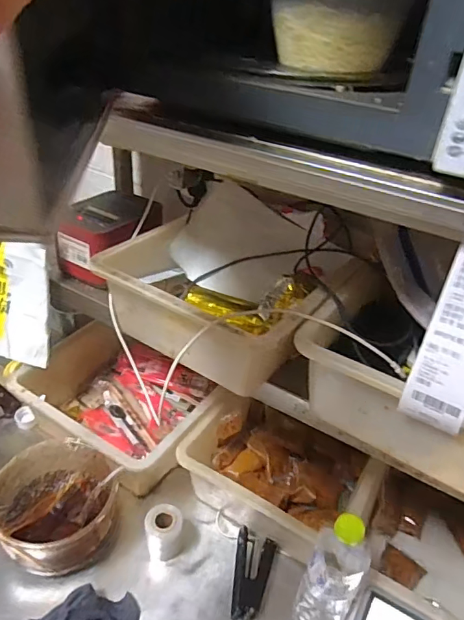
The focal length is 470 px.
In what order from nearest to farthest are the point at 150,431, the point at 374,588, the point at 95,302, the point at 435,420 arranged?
the point at 435,420
the point at 374,588
the point at 95,302
the point at 150,431

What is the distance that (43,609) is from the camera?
0.632 m

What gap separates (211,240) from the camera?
0.729 meters

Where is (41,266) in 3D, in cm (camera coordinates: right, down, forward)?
(-29.7, -6.7, 72.7)

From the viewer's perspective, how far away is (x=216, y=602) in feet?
2.162

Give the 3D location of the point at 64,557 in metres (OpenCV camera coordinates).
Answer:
(-0.231, 0.341, 0.646)

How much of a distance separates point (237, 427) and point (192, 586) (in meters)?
0.236

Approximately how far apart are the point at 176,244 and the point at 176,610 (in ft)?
1.676

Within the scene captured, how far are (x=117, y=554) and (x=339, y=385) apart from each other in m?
0.466

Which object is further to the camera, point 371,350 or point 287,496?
point 287,496

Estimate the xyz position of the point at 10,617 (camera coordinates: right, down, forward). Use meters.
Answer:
(-0.290, 0.402, 0.613)

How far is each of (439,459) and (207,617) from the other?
402 millimetres

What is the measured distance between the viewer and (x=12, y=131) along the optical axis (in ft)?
0.657

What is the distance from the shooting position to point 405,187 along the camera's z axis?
1.308 ft

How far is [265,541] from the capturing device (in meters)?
0.718

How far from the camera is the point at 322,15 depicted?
18.16 inches

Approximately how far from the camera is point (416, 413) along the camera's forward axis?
0.452 m

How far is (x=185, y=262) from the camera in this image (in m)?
0.703

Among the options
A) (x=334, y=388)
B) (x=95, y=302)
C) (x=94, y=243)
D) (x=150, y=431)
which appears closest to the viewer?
(x=334, y=388)

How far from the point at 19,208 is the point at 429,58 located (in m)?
0.320

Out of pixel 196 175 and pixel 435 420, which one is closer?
pixel 435 420

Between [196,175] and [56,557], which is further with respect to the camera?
[196,175]

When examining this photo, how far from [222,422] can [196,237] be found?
0.305 metres
